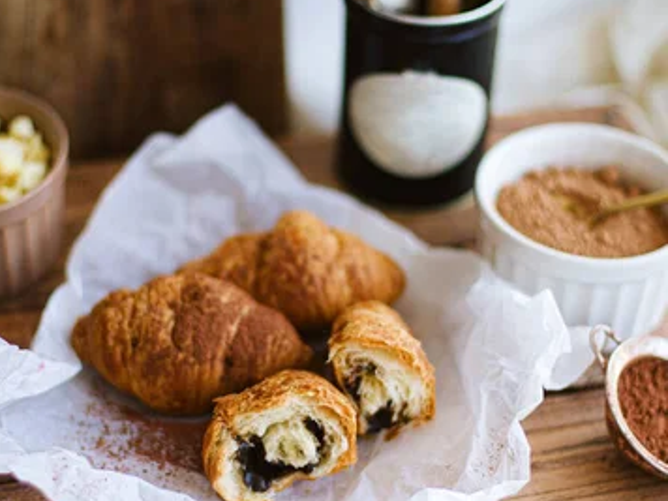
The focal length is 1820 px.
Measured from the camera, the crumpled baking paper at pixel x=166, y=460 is thirty-seven inches away.
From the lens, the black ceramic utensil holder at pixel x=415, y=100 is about forty-one inches away.
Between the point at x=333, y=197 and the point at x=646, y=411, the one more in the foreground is the point at x=646, y=411.
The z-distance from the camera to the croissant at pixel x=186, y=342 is thirty-eight inches.
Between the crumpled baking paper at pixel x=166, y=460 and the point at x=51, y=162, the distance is eight inches.
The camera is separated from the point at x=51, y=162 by forty-one inches.
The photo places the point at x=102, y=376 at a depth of thirty-nine inches.
